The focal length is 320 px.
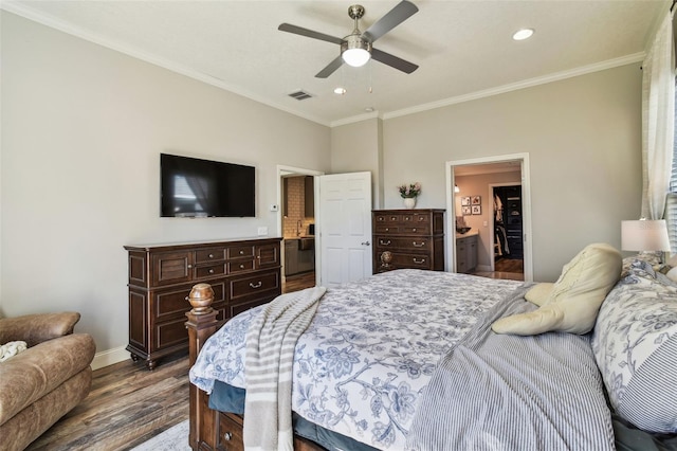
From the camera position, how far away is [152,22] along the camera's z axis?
2.69 meters

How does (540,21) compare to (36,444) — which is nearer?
(36,444)

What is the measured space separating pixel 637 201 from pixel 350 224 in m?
3.44

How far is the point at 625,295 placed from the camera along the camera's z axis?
1.19 m

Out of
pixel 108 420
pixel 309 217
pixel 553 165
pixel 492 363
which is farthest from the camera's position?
pixel 309 217

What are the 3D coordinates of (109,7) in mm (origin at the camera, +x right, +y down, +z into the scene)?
(-1810, -1718, 2508)

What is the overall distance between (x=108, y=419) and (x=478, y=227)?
25.7 ft

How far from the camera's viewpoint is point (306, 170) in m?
5.11

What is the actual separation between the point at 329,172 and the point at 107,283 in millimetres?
3629

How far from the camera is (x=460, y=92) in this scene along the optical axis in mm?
4285

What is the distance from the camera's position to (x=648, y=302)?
1062 millimetres

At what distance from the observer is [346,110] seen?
16.2ft

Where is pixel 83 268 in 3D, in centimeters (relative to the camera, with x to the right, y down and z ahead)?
(-226, 38, 281)

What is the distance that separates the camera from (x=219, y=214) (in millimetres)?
3754

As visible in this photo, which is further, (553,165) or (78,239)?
(553,165)

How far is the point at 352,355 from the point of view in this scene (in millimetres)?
1184

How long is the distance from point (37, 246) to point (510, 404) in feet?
11.1

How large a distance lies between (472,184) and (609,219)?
4789 millimetres

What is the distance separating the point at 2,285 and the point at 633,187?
19.3ft

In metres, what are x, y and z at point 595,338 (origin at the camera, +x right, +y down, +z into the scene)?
(0.98, 0.43, 1.21)

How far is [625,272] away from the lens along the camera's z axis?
1502mm

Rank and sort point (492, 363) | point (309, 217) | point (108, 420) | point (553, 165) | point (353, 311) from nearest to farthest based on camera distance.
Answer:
point (492, 363), point (353, 311), point (108, 420), point (553, 165), point (309, 217)

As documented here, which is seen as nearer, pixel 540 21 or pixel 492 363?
pixel 492 363
